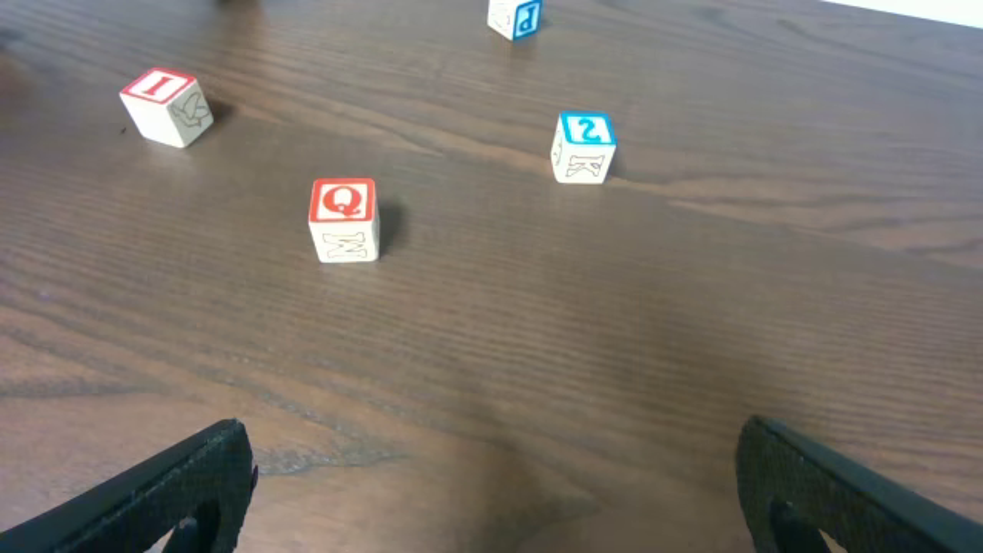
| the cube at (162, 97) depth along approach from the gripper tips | 22.0 cm |
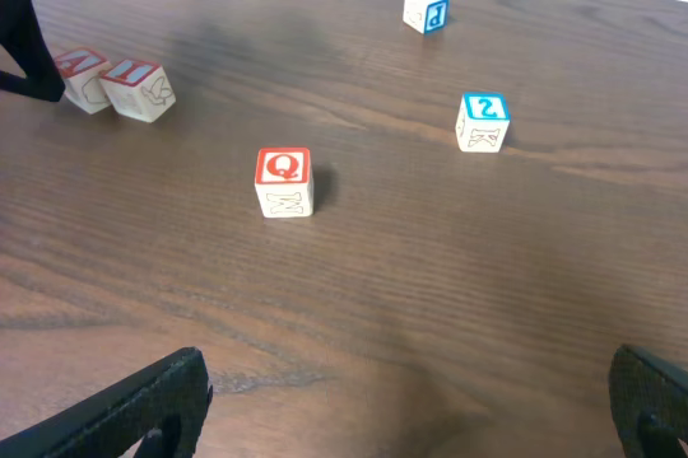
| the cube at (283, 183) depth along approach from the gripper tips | 15.1 cm |
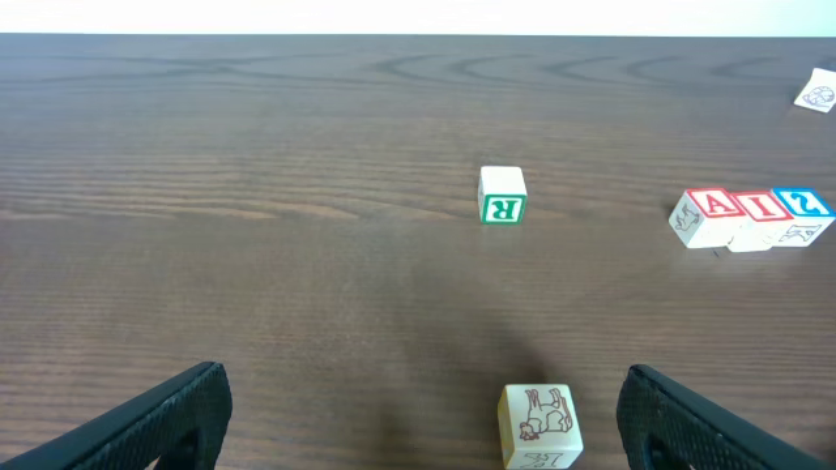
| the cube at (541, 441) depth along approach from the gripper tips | 5.3 cm |
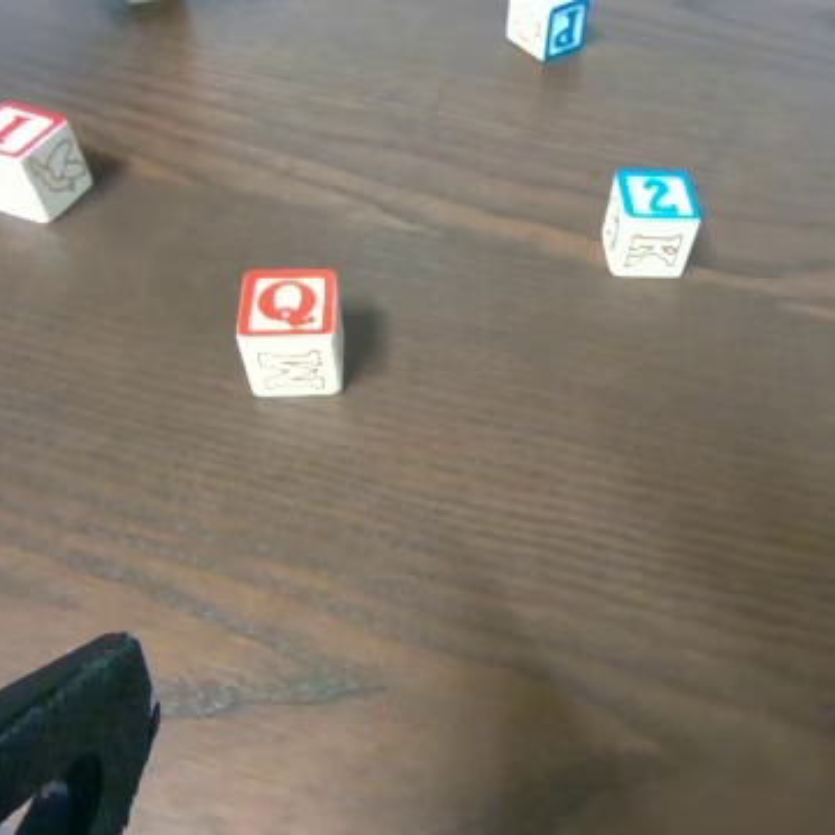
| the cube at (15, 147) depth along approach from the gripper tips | 22.0 cm |
